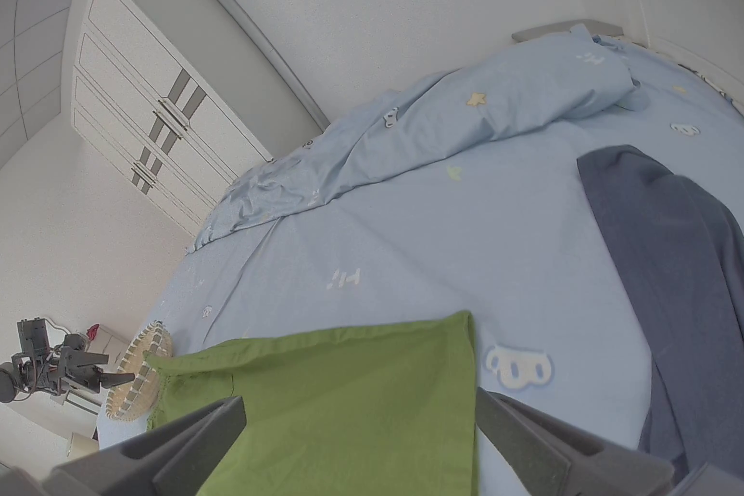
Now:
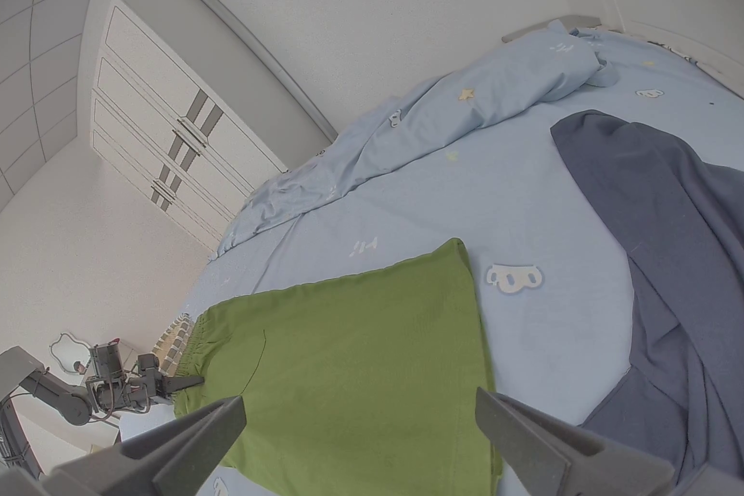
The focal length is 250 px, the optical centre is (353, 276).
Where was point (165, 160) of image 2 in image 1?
[145, 142]
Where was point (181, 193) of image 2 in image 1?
[162, 176]
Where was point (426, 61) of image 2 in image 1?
[428, 51]
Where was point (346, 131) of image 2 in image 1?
[336, 124]
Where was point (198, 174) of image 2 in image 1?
[180, 158]
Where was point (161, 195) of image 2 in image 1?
[142, 178]
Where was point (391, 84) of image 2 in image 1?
[388, 72]
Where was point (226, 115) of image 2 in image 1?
[209, 97]
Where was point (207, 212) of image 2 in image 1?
[188, 197]
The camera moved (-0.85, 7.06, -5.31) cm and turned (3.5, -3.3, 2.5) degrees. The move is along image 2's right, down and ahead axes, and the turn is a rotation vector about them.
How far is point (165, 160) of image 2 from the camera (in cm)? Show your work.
Match in image 1: (145, 142)
Lens distortion: too large to triangulate
Depth ~ 142.7 cm
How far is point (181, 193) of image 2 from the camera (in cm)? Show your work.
Match in image 1: (162, 176)
Lens distortion: too large to triangulate
Depth ~ 168.4 cm
